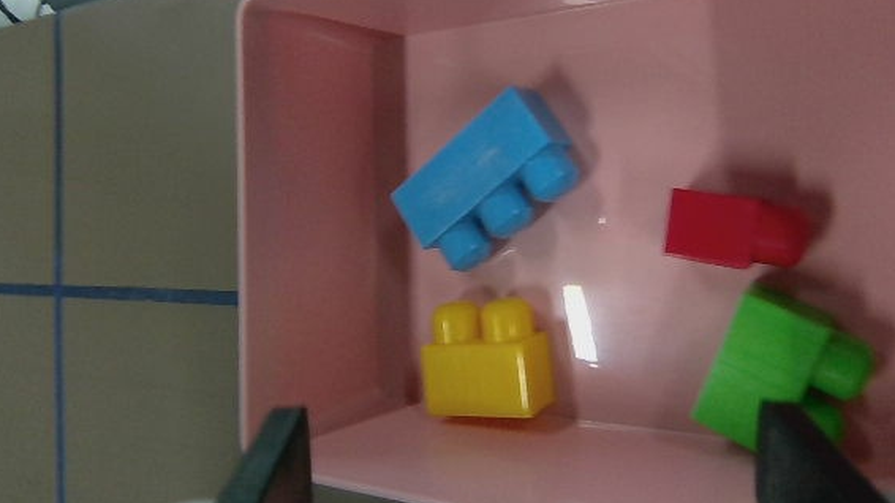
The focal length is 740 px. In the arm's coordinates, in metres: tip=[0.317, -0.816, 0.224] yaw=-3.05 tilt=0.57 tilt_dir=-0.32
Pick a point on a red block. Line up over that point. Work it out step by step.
Red block: at (721, 230)
Spot straight below the gripper: (728, 320)
Offset right in the picture ≈ -0.001 m
Offset up in the picture ≈ 0.040 m
Picture right, in the arm's axes = (cos(yaw), sin(yaw)) = (cos(-3.05), sin(-3.05)) = (-0.996, -0.091)
Picture up, in the arm's axes = (-sin(yaw), cos(yaw)) = (0.091, -0.996)
Move = offset right × picture right + offset up × picture up = -0.001 × (-0.996, -0.091) + 0.040 × (0.091, -0.996) = (0.005, -0.040) m
Goal = tip + move = (0.317, -0.816) + (0.005, -0.040) = (0.322, -0.856) m
Length of the move = √(0.005² + (-0.040)²) = 0.040 m
Lined up before the move (within 0.02 m)? 0.040 ≥ 0.02, so no
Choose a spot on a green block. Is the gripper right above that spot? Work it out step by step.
Green block: at (785, 353)
Spot straight below the gripper: (728, 320)
Offset right in the picture ≈ 0.023 m
Offset up in the picture ≈ -0.013 m
Picture right, in the arm's axes = (cos(yaw), sin(yaw)) = (cos(-3.05), sin(-3.05)) = (-0.996, -0.091)
Picture up, in the arm's axes = (-sin(yaw), cos(yaw)) = (0.091, -0.996)
Move = offset right × picture right + offset up × picture up = 0.023 × (-0.996, -0.091) + (-0.013) × (0.091, -0.996) = (-0.024, 0.011) m
Goal = tip + move = (0.317, -0.816) + (-0.024, 0.011) = (0.293, -0.805) m
Length of the move = √((-0.024)² + 0.011²) = 0.026 m
Lined up (within 0.02 m)? 0.026 ≥ 0.02, so no
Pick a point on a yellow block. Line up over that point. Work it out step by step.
Yellow block: at (494, 375)
Spot straight below the gripper: (728, 320)
Offset right in the picture ≈ -0.123 m
Offset up in the picture ≈ -0.033 m
Picture right, in the arm's axes = (cos(yaw), sin(yaw)) = (cos(-3.05), sin(-3.05)) = (-0.996, -0.091)
Picture up, in the arm's axes = (-sin(yaw), cos(yaw)) = (0.091, -0.996)
Move = offset right × picture right + offset up × picture up = -0.123 × (-0.996, -0.091) + (-0.033) × (0.091, -0.996) = (0.120, 0.044) m
Goal = tip + move = (0.317, -0.816) + (0.120, 0.044) = (0.437, -0.772) m
Length of the move = √(0.120² + 0.044²) = 0.128 m
Lined up before the move (within 0.02 m)? 0.128 ≥ 0.02, so no
